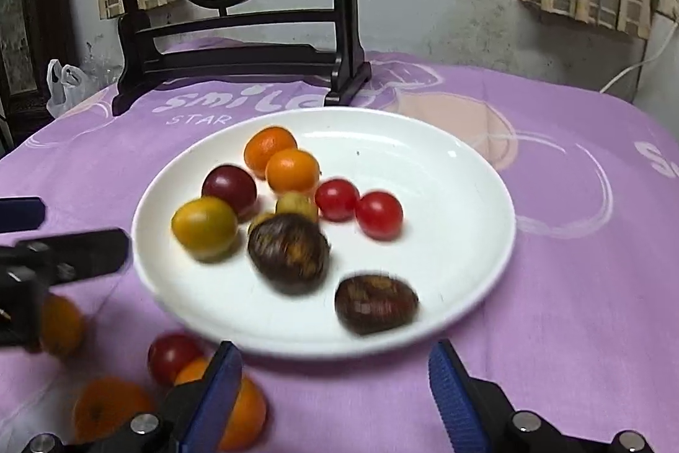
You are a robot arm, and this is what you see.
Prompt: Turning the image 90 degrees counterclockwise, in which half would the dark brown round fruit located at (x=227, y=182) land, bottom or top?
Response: Bottom.

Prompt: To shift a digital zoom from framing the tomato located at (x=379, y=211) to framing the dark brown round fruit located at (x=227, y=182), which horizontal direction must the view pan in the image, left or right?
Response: Left.

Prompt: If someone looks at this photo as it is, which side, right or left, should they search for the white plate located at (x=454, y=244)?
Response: Right.

